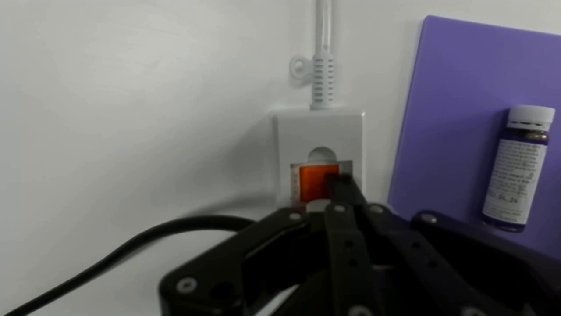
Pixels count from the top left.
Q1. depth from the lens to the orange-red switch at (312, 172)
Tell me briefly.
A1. Roughly 174 millimetres from the viewpoint.

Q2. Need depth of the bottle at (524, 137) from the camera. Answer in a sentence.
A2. It's about 193 millimetres away.

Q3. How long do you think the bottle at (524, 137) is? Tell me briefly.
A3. Maybe 78 millimetres.

